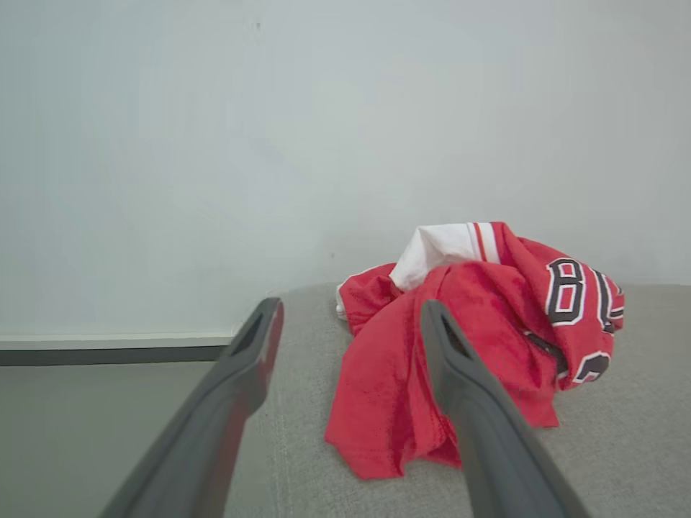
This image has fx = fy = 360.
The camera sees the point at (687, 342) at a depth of 0.367 meters.
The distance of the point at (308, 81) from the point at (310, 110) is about 0.038 meters.
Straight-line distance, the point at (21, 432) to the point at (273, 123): 0.622 meters.
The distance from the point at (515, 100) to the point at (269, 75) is 0.397 meters.
